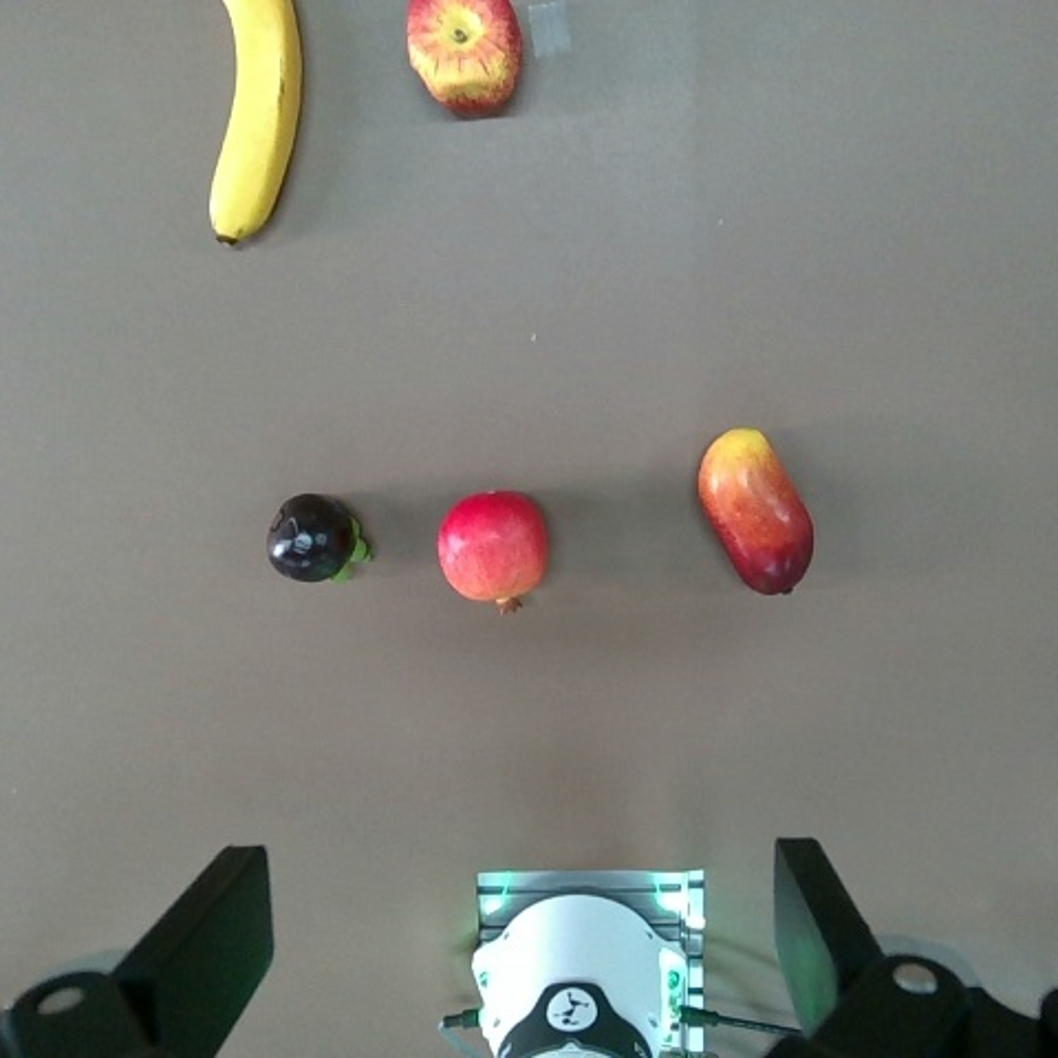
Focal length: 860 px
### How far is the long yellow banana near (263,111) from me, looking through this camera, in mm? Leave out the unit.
525

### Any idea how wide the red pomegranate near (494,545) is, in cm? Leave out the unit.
7.8

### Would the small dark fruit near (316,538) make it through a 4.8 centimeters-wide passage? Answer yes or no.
no

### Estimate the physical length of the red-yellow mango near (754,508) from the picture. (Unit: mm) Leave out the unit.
113

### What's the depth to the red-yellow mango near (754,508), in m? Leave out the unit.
0.566

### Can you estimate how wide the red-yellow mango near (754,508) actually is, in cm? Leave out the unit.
6.0

